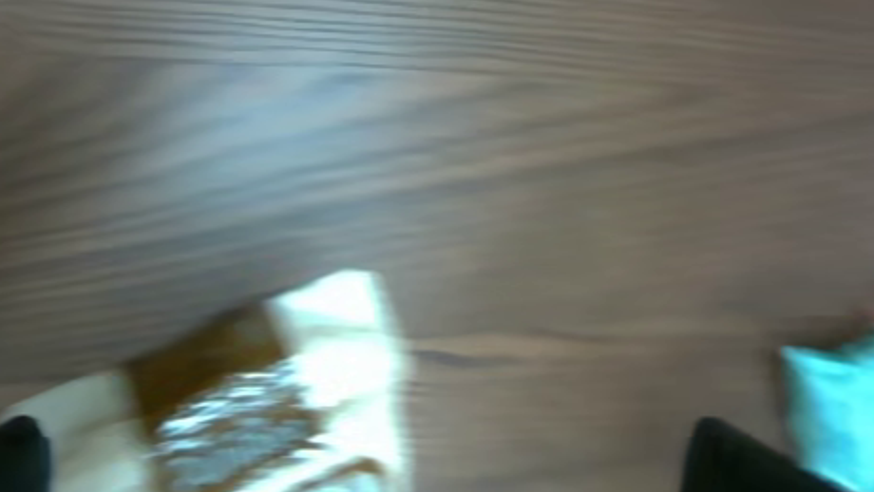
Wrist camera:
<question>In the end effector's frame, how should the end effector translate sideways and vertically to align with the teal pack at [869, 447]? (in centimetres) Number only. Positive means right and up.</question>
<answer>[29.2, -19.1]</answer>
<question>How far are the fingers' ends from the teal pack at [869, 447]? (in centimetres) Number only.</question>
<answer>39.7</answer>
